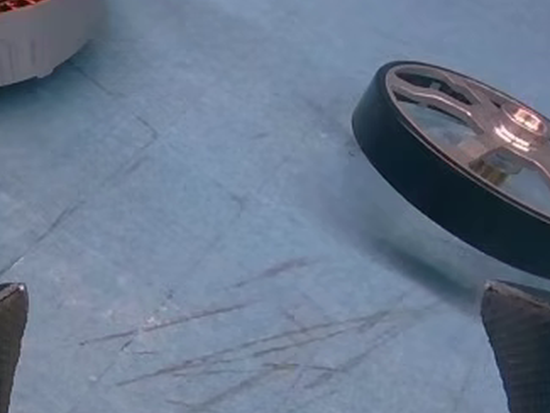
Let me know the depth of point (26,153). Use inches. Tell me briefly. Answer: Seen from the camera, point (26,153) lies at a depth of 7.5 inches.
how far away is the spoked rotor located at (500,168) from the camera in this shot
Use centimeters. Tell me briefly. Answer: The spoked rotor located at (500,168) has a depth from the camera of 19.8 centimeters.
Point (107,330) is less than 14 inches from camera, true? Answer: yes
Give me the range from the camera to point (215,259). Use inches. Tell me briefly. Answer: Looking through the camera, point (215,259) is about 7.3 inches away.
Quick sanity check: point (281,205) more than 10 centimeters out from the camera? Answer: yes
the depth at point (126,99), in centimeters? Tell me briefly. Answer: Point (126,99) lies at roughly 21.7 centimeters from the camera.
